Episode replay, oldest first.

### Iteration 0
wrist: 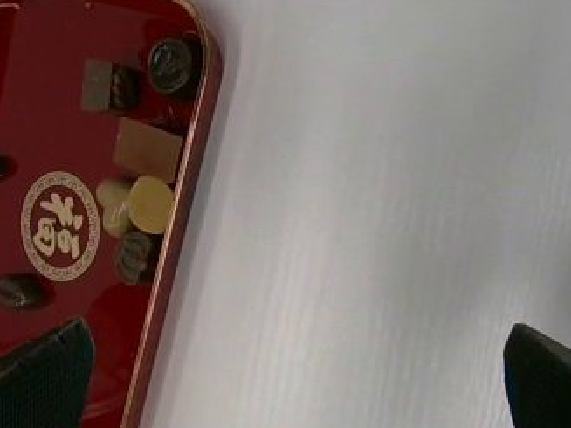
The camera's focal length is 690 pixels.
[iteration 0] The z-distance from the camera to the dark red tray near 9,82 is 0.37 m.

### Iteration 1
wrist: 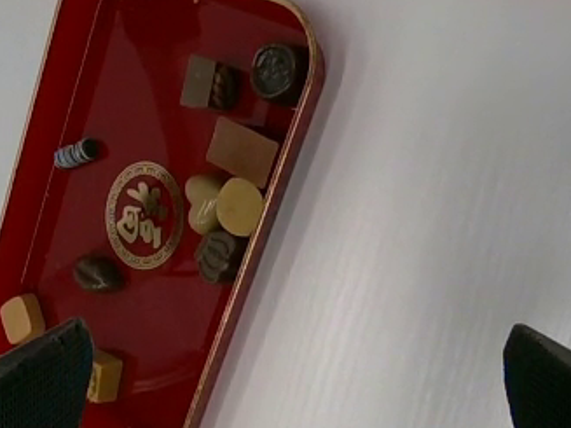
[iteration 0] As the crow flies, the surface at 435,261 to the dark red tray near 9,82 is 0.24 m.
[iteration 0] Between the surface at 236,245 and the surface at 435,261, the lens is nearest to the surface at 435,261.

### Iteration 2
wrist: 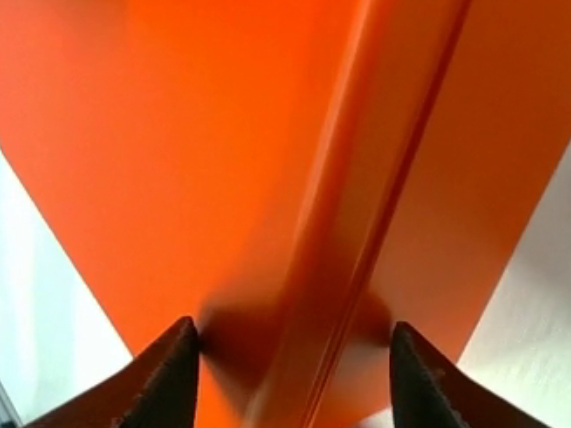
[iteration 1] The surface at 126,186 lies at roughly 0.36 m from the camera.
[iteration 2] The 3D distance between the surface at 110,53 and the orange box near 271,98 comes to 0.06 m.
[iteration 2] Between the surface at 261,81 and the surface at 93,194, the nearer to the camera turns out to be the surface at 261,81.
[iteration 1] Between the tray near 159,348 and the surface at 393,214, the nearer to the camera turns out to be the surface at 393,214.
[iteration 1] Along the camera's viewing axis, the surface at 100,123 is 0.37 m out.
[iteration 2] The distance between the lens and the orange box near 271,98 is 0.12 m.
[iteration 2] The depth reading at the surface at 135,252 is 0.17 m.
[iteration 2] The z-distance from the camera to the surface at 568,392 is 0.15 m.
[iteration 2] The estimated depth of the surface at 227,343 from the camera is 0.14 m.
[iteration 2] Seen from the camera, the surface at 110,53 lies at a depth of 0.16 m.
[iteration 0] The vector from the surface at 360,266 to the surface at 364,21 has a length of 0.10 m.
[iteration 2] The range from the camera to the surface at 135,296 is 0.17 m.
